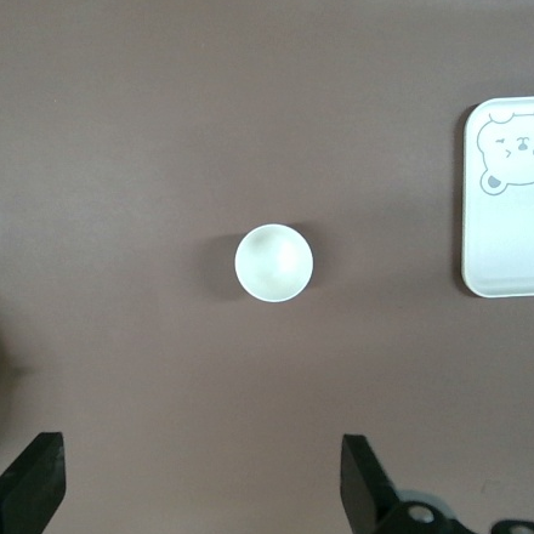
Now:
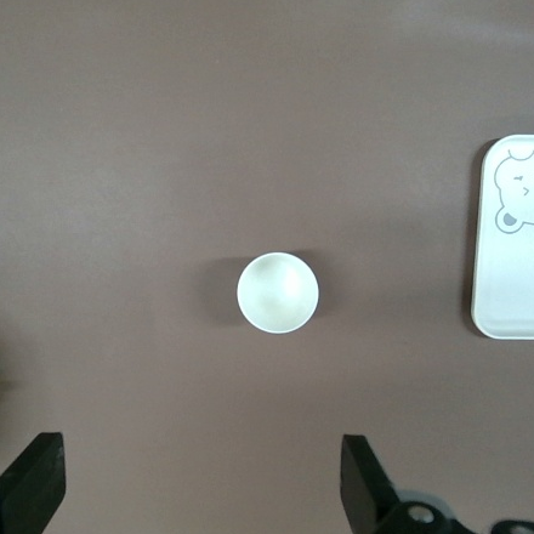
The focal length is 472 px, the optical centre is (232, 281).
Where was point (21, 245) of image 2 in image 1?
[24, 235]
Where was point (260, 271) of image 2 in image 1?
[256, 243]
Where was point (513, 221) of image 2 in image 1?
[498, 183]
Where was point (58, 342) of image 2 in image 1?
[67, 327]
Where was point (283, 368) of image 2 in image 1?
[284, 338]
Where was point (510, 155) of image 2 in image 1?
[491, 119]
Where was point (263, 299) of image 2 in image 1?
[260, 269]
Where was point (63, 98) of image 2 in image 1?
[56, 90]
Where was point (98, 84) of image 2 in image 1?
[89, 74]
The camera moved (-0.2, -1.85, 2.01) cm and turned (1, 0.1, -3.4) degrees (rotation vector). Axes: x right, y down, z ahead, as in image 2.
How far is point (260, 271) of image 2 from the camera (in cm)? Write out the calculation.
Match in image 1: (256, 243)
Lens distortion: small
With the camera's turn undone = (256, 243) rotated by (-1, -0.1, 3.4) degrees = (257, 253)
Disparity in y = 253 − 271 = -18 px
Pixels from centre = 253 − 281 = -28 px
Depth = (focal length × move down − pixels from centre × move ahead) / disparity = (472 × (-1.85) − (-28) × 2.01) / (-18) = (-873.2 − (-56.28)) / (-18) = -816.92 / (-18) = 45.4 cm
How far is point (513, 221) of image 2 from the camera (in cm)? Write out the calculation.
Match in image 1: (498, 183)
Lens distortion: small
With the camera's turn undone = (498, 183) rotated by (-1, -0.1, 3.4) degrees = (501, 207)
Disparity in y = 207 − 221 = -14 px
Pixels from centre = 207 − 281 = -74 px
Depth = (focal length × move down − pixels from centre × move ahead) / disparity = (472 × (-1.85) − (-74) × 2.01) / (-14) = (-873.2 − (-148.74)) / (-14) = -724.46 / (-14) = 51.7 cm
